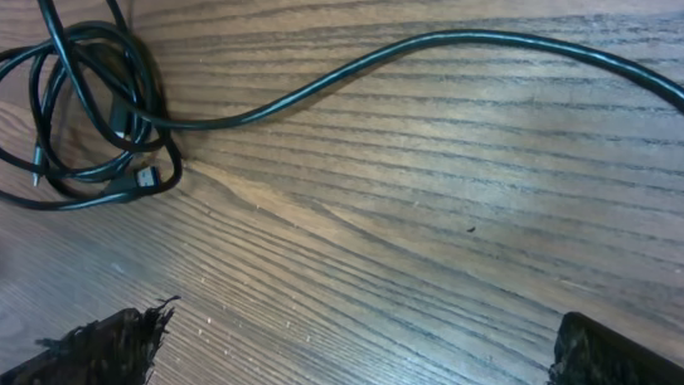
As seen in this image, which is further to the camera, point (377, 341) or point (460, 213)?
point (377, 341)

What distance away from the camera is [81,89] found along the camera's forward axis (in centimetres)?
19.9

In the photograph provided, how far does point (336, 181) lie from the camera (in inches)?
7.49

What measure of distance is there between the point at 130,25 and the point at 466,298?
0.243 m

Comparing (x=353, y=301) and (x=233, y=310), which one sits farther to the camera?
(x=233, y=310)

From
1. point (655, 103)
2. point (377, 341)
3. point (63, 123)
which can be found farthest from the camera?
point (63, 123)

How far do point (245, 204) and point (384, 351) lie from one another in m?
0.101

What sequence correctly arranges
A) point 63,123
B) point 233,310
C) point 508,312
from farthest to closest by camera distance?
point 63,123 → point 233,310 → point 508,312

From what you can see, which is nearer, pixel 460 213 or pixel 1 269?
pixel 460 213

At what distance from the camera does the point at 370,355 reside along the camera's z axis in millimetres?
188

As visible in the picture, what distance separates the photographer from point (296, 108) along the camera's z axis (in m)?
0.197

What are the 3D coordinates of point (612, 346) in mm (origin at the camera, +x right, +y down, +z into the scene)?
(51, 29, 74)

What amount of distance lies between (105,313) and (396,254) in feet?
0.697

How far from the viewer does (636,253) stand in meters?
0.138

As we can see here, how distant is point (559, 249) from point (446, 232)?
4.3 centimetres

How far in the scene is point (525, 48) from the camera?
5.86 inches

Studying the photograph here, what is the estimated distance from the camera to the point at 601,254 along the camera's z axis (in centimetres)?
14.3

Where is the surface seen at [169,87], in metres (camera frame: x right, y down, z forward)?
(-0.099, -0.060, 0.236)

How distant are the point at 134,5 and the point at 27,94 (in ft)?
0.413

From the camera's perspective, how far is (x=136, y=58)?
229mm

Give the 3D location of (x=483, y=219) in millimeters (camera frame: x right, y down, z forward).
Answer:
(56, 11, 161)

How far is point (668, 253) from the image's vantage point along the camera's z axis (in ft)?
0.437

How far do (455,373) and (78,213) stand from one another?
26.0cm
